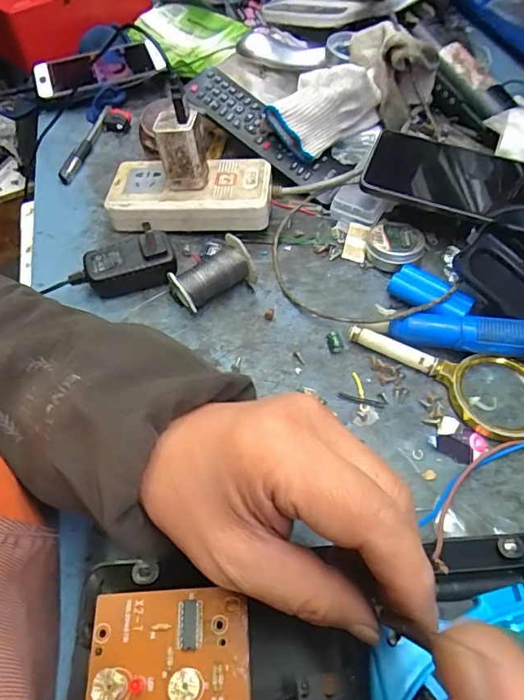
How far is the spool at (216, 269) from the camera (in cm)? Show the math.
Edges: (172, 293), (249, 254)
Physical size ≈ 7.2 cm
Apparent size = √((249 - 172)² + (293 - 254)²) = 86 px
Focal length ≈ 480 px
Depth = focal length · physical size / apparent size = 480 · 7.2 / 86 = 40.2 cm
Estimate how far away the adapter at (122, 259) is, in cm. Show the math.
Edges: (68, 283), (172, 246)
Physical size ≈ 9.4 cm
Apparent size = √((172 - 68)² + (283 - 246)²) = 110 px
Depth = focal length · physical size / apparent size = 480 · 9.4 / 110 = 41.0 cm
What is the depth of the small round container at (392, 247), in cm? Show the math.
Edges: (365, 246), (426, 246)
Physical size ≈ 5.5 cm
Apparent size = 426 - 365 = 61 px
Depth = focal length · physical size / apparent size = 480 · 5.5 / 61 = 43.3 cm
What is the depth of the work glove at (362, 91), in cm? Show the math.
Edges: (293, 154), (431, 46)
Physical size ≈ 17.3 cm
Apparent size = √((431 - 293)² + (154 - 46)²) = 175 px
Depth = focal length · physical size / apparent size = 480 · 17.3 / 175 = 47.5 cm
